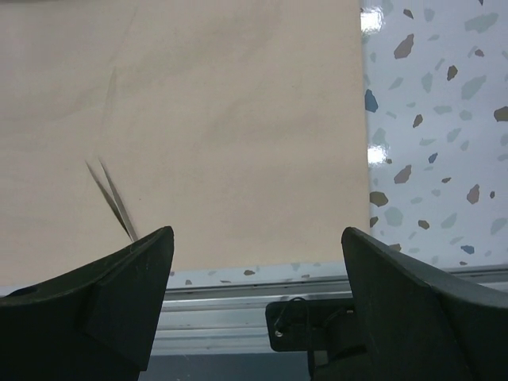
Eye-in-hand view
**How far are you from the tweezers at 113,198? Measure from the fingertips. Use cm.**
26.2 cm

